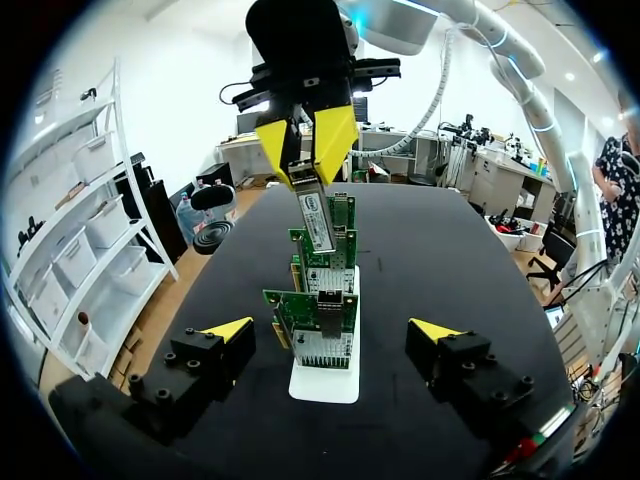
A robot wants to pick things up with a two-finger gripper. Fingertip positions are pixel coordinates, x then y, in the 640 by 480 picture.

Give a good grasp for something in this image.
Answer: [[258, 324], [368, 315]]

